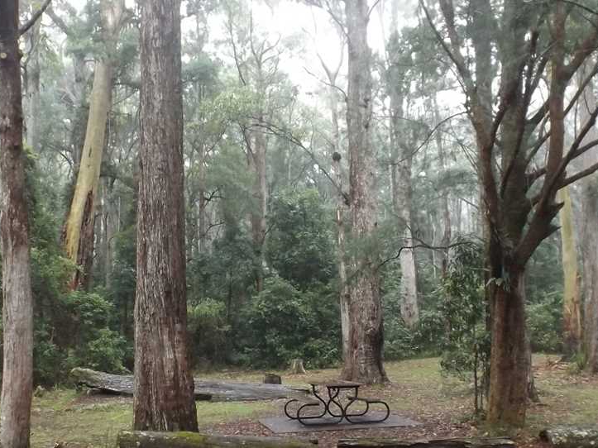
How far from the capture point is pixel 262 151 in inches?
1112

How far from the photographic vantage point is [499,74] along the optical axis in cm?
859

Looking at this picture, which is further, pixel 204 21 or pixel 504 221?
pixel 204 21

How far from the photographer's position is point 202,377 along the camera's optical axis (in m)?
19.0

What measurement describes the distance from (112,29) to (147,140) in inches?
523

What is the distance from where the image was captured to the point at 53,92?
3169 centimetres

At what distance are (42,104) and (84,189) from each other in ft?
45.4

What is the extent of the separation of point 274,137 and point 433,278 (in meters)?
12.3

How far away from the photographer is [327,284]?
22.9 metres

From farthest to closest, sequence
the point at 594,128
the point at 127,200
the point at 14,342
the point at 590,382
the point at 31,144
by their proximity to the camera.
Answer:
the point at 127,200 > the point at 31,144 > the point at 594,128 > the point at 590,382 > the point at 14,342

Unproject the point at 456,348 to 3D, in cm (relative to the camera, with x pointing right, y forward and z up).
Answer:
(248, 908, -195)

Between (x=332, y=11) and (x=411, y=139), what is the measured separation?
231 inches

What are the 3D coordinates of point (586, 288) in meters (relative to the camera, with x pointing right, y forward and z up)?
(7.44, 14.83, -1.68)

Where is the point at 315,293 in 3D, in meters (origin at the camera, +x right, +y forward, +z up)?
(0.64, 22.44, -2.66)

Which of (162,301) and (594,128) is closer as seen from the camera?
(162,301)

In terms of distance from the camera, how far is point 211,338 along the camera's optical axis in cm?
2140

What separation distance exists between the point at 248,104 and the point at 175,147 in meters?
12.6

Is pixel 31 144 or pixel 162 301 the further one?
pixel 31 144

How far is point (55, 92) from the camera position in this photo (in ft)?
103

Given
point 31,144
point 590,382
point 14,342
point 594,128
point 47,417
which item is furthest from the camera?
point 31,144

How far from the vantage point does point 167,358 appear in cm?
732

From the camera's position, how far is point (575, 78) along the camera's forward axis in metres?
14.3

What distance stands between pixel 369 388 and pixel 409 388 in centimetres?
103
